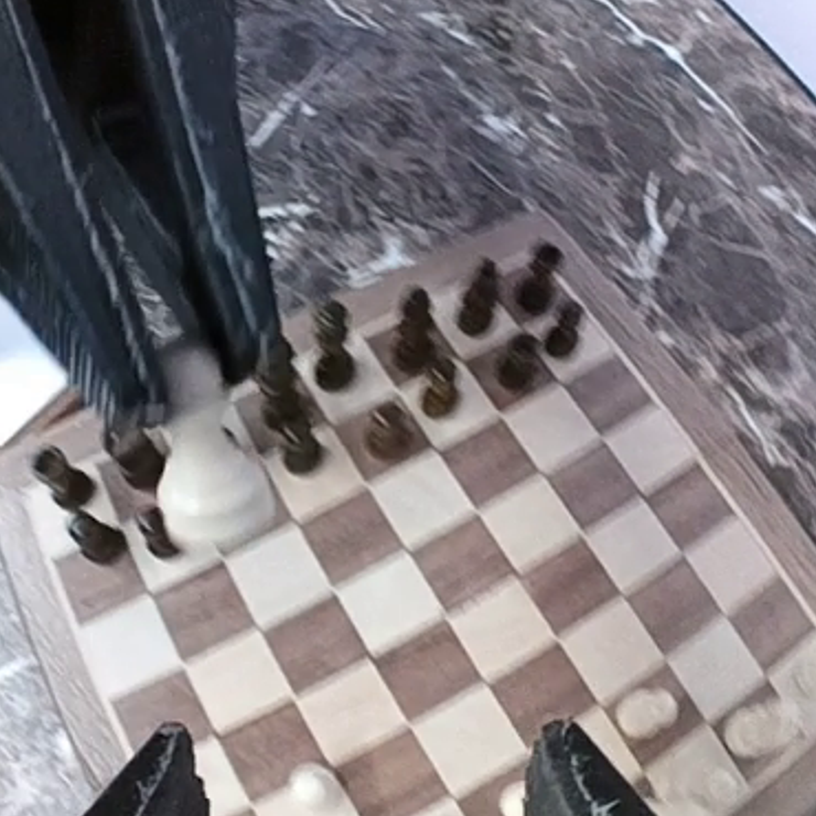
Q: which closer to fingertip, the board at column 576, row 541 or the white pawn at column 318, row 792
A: the white pawn
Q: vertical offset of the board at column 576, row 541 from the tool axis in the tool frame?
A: down 8.7 cm
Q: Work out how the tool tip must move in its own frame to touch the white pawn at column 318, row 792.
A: left 1.6 cm; down 13.7 cm; forward 8.4 cm
